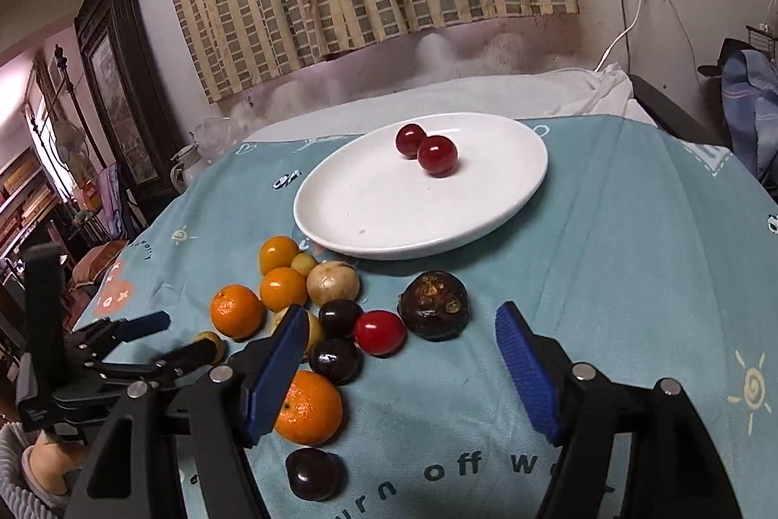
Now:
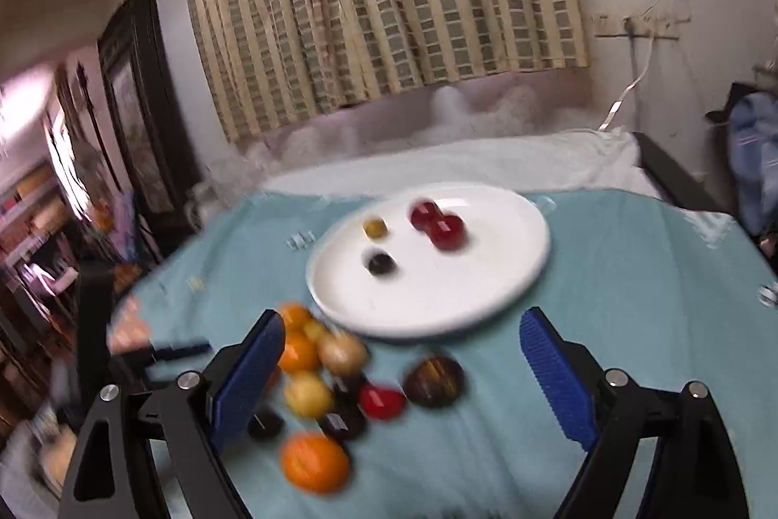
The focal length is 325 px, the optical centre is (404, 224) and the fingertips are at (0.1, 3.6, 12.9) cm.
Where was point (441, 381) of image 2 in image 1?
[442, 300]
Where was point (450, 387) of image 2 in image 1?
[452, 306]
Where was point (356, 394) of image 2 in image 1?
[348, 324]
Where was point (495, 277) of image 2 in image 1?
[491, 196]
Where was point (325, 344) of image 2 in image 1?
[314, 275]
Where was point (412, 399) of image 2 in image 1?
[410, 323]
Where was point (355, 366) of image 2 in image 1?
[346, 294]
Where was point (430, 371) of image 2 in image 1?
[429, 290]
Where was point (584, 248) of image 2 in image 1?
[583, 167]
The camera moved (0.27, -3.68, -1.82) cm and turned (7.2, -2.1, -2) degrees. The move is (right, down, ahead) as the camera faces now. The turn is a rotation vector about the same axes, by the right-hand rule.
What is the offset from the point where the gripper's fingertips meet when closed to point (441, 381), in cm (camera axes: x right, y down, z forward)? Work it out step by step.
In image 1: (442, 300)
Lens distortion: too large to triangulate
Depth by eye ≈ 20.3 cm
Right of the camera ≈ 2.6 cm
Down from the camera ≈ 10.7 cm
Offset = (right, down, depth) - fingertips = (2.6, 10.7, 20.3) - (0.1, 3.6, 12.9) = (2.5, 7.1, 7.4) cm
If I closed now, would that point be between the fingertips? no
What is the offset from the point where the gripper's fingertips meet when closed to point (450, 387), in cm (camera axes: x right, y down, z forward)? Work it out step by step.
In image 1: (452, 306)
Lens distortion: too large to triangulate
Depth by eye ≈ 20.0 cm
Right of the camera ≈ 3.2 cm
Down from the camera ≈ 11.0 cm
Offset = (right, down, depth) - fingertips = (3.2, 11.0, 20.0) - (0.1, 3.6, 12.9) = (3.1, 7.4, 7.1) cm
If I closed now, would that point be between the fingertips? no
